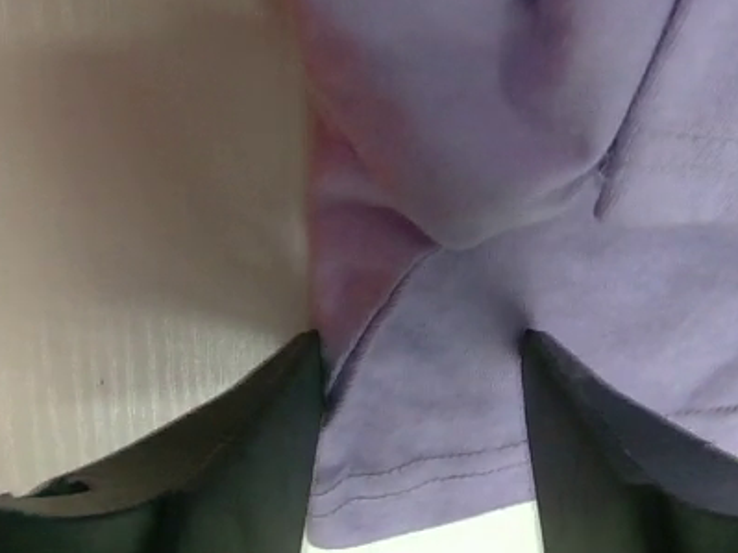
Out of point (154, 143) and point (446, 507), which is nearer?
point (154, 143)

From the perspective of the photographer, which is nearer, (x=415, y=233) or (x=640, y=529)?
(x=640, y=529)

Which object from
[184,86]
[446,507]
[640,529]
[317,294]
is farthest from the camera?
[446,507]

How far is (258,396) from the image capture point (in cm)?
10.6

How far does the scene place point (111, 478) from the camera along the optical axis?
7.7cm

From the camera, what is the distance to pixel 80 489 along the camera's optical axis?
0.073 metres

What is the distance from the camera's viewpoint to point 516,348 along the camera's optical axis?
0.502ft

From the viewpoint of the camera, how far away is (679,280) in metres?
0.148

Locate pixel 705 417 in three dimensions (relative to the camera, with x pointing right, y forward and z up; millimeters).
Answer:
(80, 167, -34)

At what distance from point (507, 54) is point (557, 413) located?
5.4 centimetres

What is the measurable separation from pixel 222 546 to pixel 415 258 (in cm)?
6.5

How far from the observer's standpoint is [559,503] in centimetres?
10.4

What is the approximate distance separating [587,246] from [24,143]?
104mm

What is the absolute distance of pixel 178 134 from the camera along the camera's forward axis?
0.418 feet

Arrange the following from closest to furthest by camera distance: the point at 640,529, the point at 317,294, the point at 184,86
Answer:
the point at 640,529 < the point at 184,86 < the point at 317,294

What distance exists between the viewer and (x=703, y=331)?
6.10 inches

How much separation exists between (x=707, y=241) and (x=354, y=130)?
0.258 ft

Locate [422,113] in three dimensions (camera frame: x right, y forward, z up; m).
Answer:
(0.008, 0.110, 0.025)

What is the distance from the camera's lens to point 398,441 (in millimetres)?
163

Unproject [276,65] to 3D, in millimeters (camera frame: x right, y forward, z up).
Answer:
(-16, 123, 36)

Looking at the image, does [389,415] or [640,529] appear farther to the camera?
[389,415]

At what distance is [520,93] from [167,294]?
7.7cm
